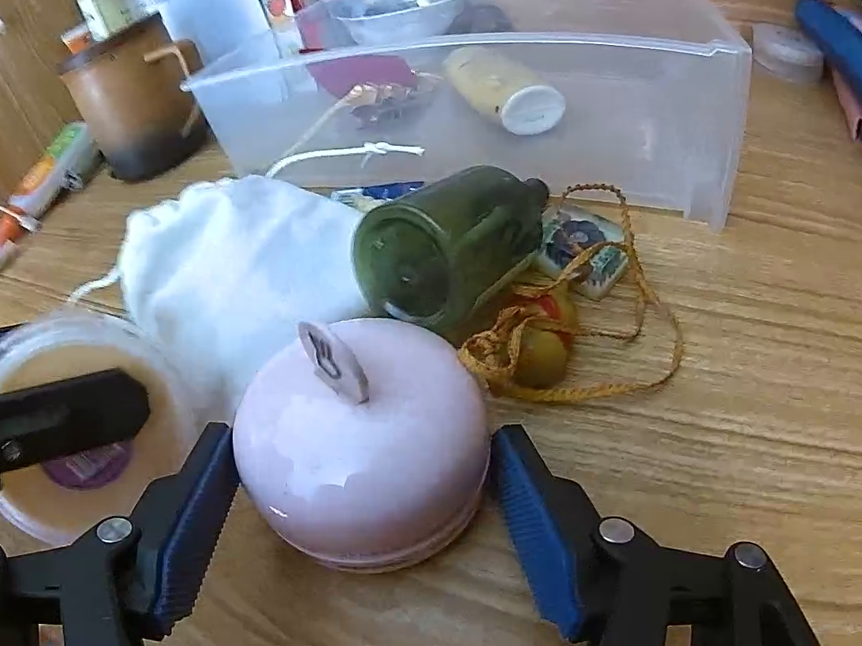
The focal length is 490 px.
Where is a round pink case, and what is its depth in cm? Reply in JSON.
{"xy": [362, 438], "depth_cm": 9.1}
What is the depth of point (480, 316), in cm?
13.4
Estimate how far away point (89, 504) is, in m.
0.110
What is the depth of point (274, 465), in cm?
9.5
